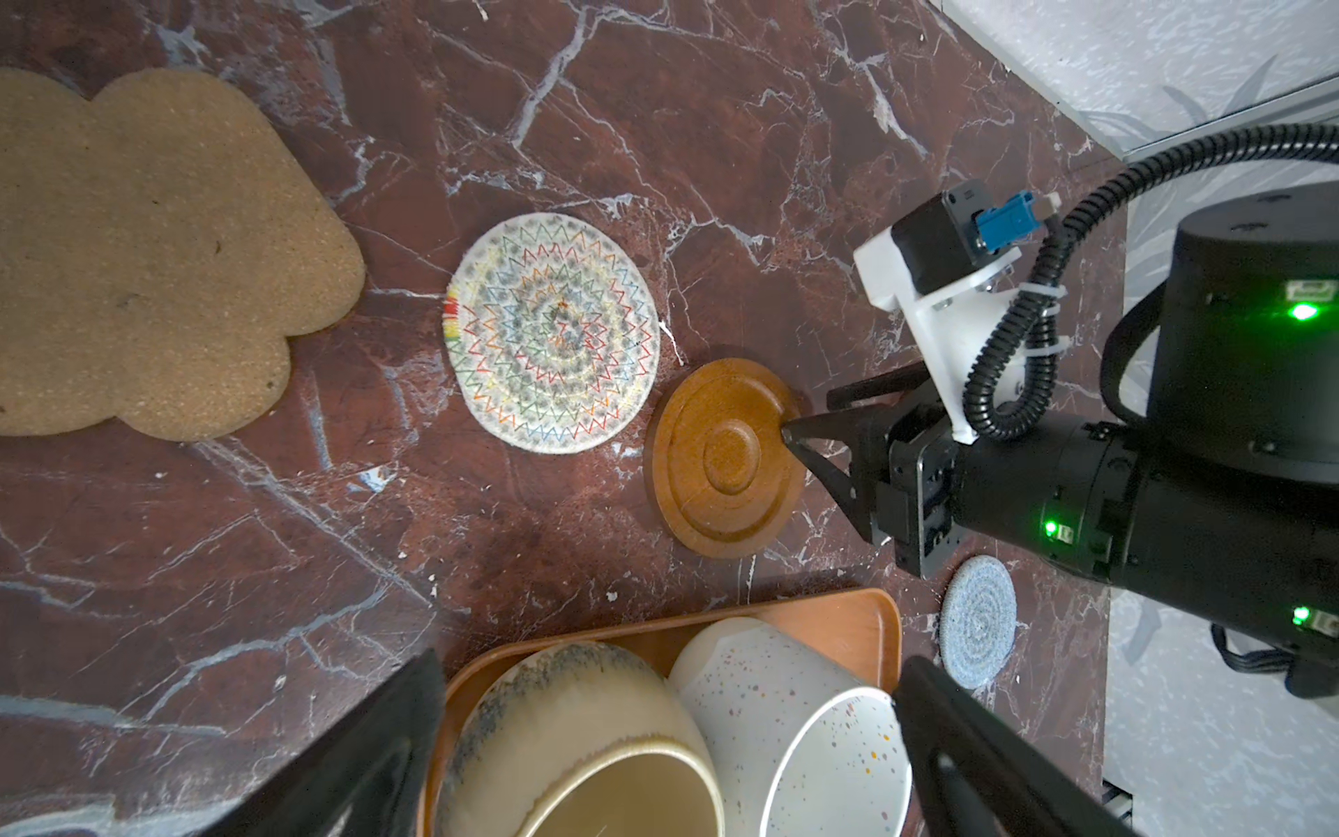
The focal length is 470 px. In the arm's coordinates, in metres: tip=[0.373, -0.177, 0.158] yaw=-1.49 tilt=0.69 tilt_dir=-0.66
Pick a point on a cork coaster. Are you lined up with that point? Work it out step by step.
Cork coaster: at (145, 252)
Spot straight below the gripper: (510, 538)
Error right in the picture: about -0.122 m
Error up in the picture: about 0.105 m
Picture right, in the arm's axes = (cos(yaw), sin(yaw)) = (cos(-1.49), sin(-1.49)) = (0.081, -0.997)
Picture up, in the arm's axes = (-sin(yaw), cos(yaw)) = (0.997, 0.081)
Move = error right * picture right + error up * picture up = -0.122 * (0.081, -0.997) + 0.105 * (0.997, 0.081) = (0.095, 0.130) m
New position = tip + move = (0.373, -0.177) + (0.095, 0.130) = (0.468, -0.047) m
Distance to move = sqrt(0.095^2 + 0.130^2) = 0.161 m
Lined up (within 0.02 m)? 0.161 >= 0.02, so no
